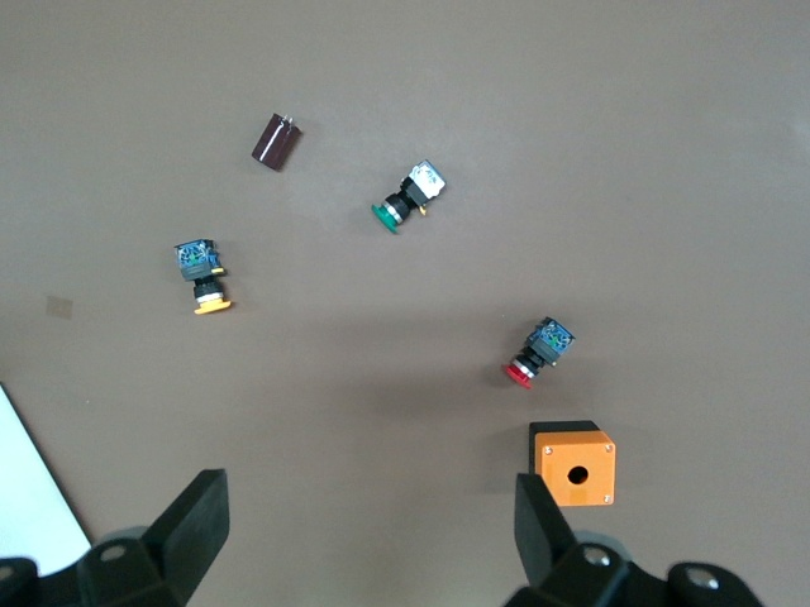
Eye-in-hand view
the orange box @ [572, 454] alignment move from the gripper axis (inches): 7.3 to the right and 5.4 down
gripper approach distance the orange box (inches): 13.1
